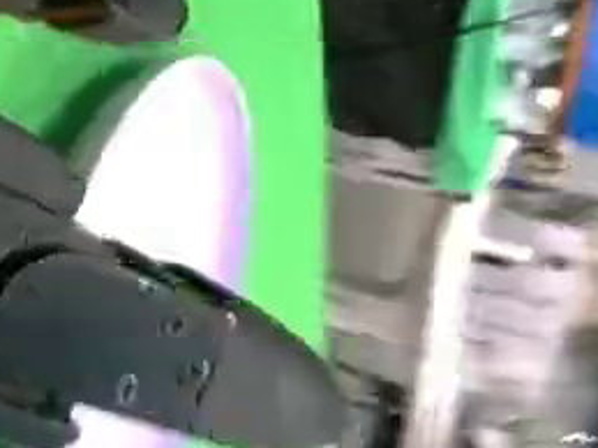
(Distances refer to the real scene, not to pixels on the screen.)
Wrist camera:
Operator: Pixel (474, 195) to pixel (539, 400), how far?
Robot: about 4.0 m
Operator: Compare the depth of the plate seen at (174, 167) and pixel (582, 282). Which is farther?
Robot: pixel (582, 282)
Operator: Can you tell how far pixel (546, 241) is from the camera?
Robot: about 5.5 m
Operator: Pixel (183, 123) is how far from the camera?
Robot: about 0.4 m
